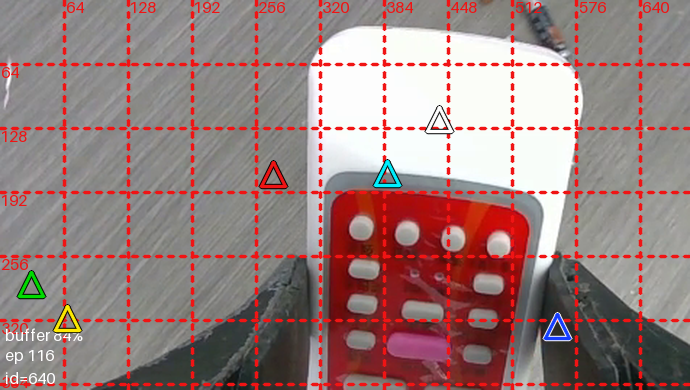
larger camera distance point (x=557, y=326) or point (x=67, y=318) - Point (x=67, y=318).
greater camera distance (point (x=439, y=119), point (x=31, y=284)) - Point (x=31, y=284).
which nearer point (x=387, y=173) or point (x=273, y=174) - Point (x=387, y=173).
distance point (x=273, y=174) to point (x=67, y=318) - 12cm.
